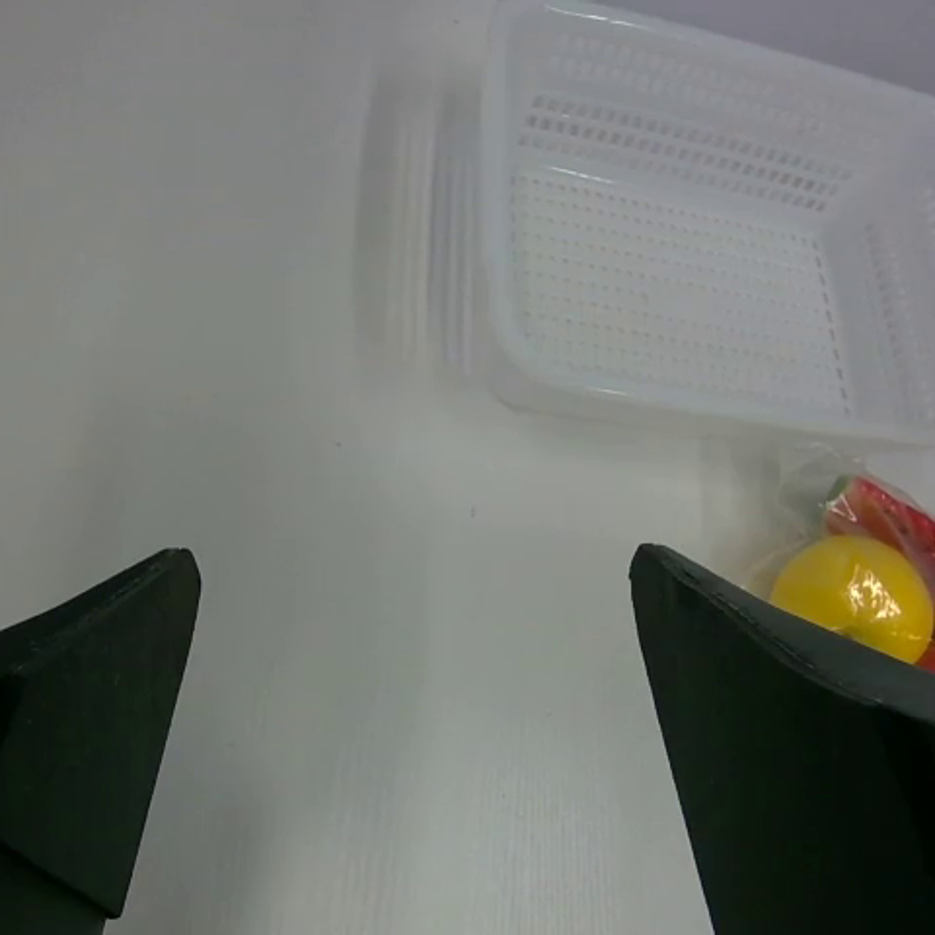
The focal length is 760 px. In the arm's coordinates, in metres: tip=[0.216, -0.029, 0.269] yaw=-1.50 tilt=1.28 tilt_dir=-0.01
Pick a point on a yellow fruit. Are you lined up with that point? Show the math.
Yellow fruit: at (854, 585)
Where the gripper would land if lowered straight down: (290, 700)
Offset right in the image ≈ 0.286 m
Offset up in the image ≈ 0.058 m
Image right, in the arm's axes = (cos(yaw), sin(yaw)) = (cos(-1.50), sin(-1.50)) = (0.071, -0.997)
Image up, in the arm's axes = (-sin(yaw), cos(yaw)) = (0.997, 0.071)
Move = offset right × image right + offset up × image up = 0.286 × (0.071, -0.997) + 0.058 × (0.997, 0.071) = (0.078, -0.281) m
Goal = tip + move = (0.216, -0.029) + (0.078, -0.281) = (0.294, -0.310) m
Length of the move = √(0.078² + (-0.281)²) = 0.292 m
Lined up (within 0.02 m)? 0.292 ≥ 0.02, so no
